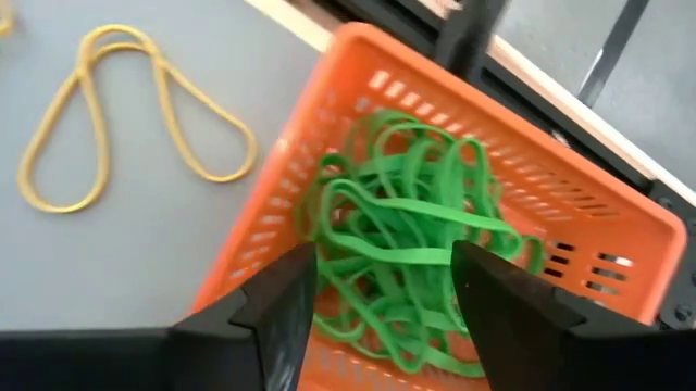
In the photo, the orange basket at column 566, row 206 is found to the right of the gripper.
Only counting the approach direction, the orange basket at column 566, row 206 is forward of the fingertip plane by five centimetres.
